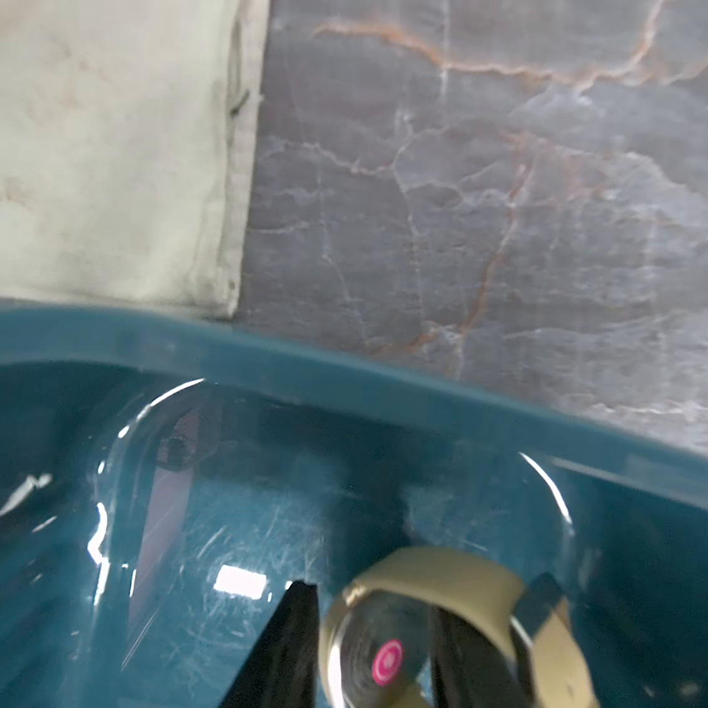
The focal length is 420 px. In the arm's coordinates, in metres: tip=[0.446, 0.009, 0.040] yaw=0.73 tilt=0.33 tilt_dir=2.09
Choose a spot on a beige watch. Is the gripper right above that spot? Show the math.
Beige watch: at (443, 570)
Where the gripper would land: (367, 597)
Error right in the picture: about 0.017 m
Error up in the picture: about 0.008 m
Picture right, in the arm's axes = (cos(yaw), sin(yaw)) = (cos(0.73), sin(0.73)) = (0.745, 0.667)
Picture up, in the arm's axes = (-sin(yaw), cos(yaw)) = (-0.667, 0.745)
Move = error right * picture right + error up * picture up = 0.017 * (0.745, 0.667) + 0.008 * (-0.667, 0.745) = (0.007, 0.017) m
Target = tip + move = (0.446, 0.009) + (0.007, 0.017) = (0.453, 0.026) m
Distance to move = sqrt(0.007^2 + 0.017^2) = 0.018 m
Lined up (within 0.02 m)? 0.018 < 0.02, so yes
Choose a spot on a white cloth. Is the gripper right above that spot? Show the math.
White cloth: at (51, 151)
Where the gripper would land: (367, 597)
Error right in the picture: about -0.071 m
Error up in the picture: about 0.096 m
Picture right, in the arm's axes = (cos(yaw), sin(yaw)) = (cos(0.73), sin(0.73)) = (0.745, 0.667)
Picture up, in the arm's axes = (-sin(yaw), cos(yaw)) = (-0.667, 0.745)
Move = error right * picture right + error up * picture up = -0.071 * (0.745, 0.667) + 0.096 * (-0.667, 0.745) = (-0.117, 0.024) m
Target = tip + move = (0.446, 0.009) + (-0.117, 0.024) = (0.329, 0.033) m
Distance to move = sqrt((-0.117)^2 + 0.024^2) = 0.119 m
Lined up (within 0.02 m)? 0.119 >= 0.02, so no
